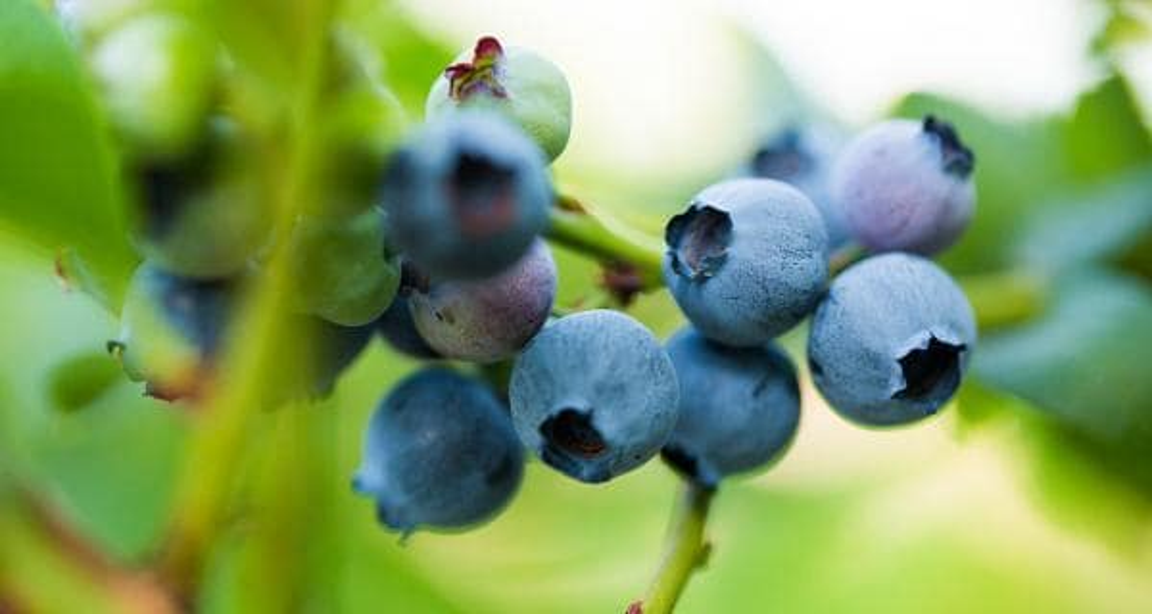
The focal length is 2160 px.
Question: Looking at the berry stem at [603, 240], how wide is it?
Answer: About 0.1 inches.

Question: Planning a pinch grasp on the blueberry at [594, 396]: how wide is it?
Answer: About 0.6 inches.

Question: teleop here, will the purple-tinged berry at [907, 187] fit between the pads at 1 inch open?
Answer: Yes.

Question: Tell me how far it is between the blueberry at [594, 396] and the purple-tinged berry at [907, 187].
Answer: About 1.9 inches.

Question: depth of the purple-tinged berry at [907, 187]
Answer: About 8.3 inches.

